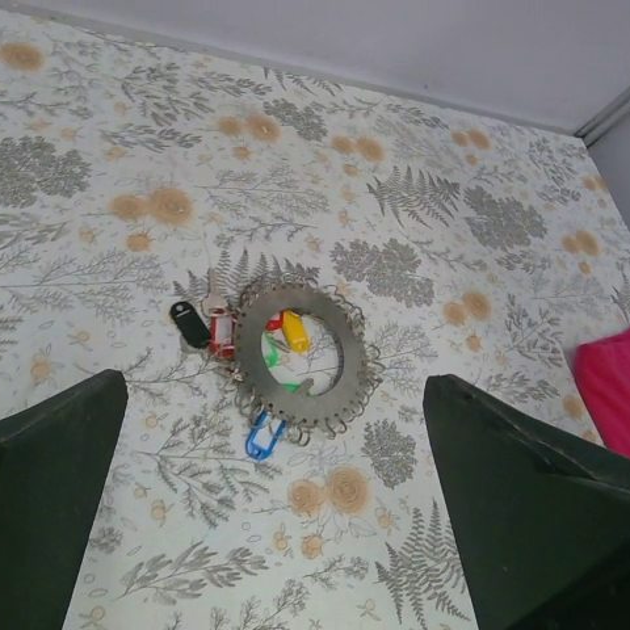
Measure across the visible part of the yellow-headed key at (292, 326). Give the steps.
Actual span: about 4.3 cm
Endpoints: (286, 310), (302, 351)
Apparent span = sqrt((302 - 286)^2 + (351 - 310)^2) = 44 px
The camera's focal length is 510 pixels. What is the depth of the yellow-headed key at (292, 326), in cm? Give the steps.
Depth = focal length * actual span / apparent span = 510 * 4.3 / 44 = 49.8 cm
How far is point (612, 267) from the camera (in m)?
0.74
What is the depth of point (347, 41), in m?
0.67
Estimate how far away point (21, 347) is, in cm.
39.3
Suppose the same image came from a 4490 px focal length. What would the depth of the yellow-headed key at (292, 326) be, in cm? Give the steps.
Depth = focal length * actual span / apparent span = 4490 * 4.3 / 44 = 438.8 cm
